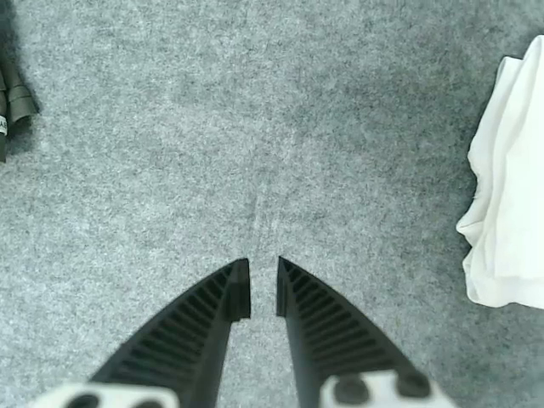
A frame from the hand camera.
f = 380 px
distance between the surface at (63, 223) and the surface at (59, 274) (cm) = 4
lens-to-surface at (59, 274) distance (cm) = 26
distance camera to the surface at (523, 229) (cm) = 24
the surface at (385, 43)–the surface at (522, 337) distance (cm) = 21
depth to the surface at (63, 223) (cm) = 25
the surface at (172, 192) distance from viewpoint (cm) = 25
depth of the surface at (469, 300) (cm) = 25
